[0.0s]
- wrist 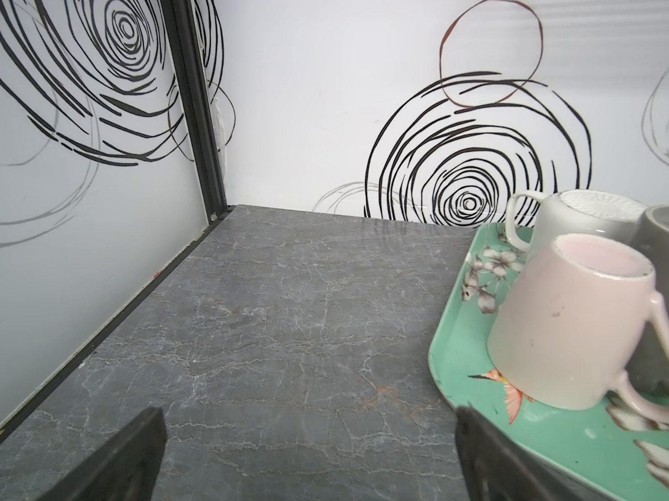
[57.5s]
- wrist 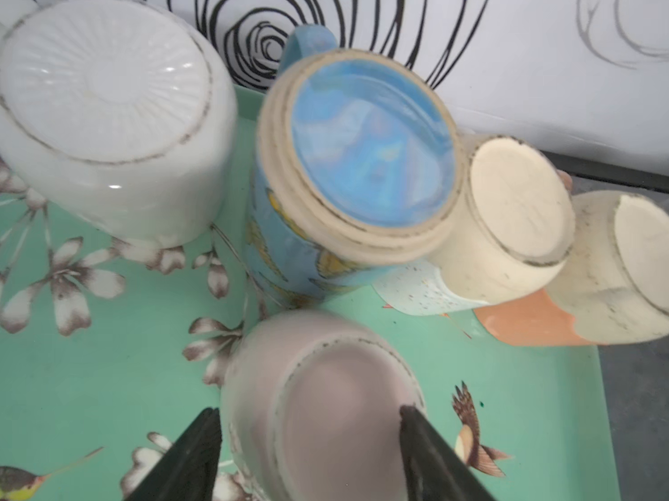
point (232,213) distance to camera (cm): 19.9
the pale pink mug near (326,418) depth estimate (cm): 9.1
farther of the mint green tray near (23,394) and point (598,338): point (598,338)
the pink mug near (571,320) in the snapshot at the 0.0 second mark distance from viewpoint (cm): 20.8
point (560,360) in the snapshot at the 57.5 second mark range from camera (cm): 26.5
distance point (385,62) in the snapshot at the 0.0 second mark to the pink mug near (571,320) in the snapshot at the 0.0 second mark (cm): 37.3
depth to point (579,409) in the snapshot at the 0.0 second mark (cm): 23.8
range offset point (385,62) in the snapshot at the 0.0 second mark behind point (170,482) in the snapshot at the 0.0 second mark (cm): 24.3
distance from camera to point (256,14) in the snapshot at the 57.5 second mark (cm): 21.0
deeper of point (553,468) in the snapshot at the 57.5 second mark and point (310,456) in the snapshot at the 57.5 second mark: point (553,468) in the snapshot at the 57.5 second mark
